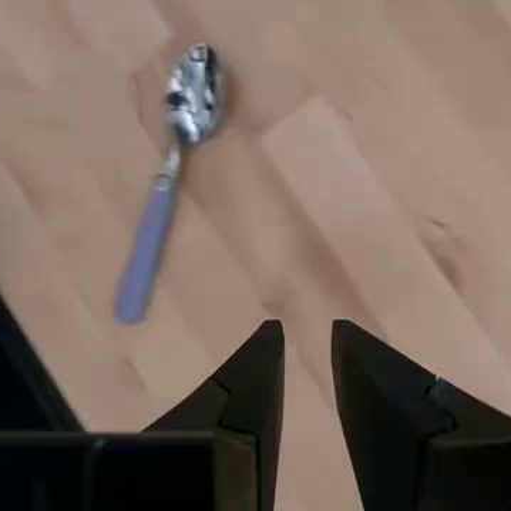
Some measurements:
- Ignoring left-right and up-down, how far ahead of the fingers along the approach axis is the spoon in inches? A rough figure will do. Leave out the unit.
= 7
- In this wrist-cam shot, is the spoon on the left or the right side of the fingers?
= left
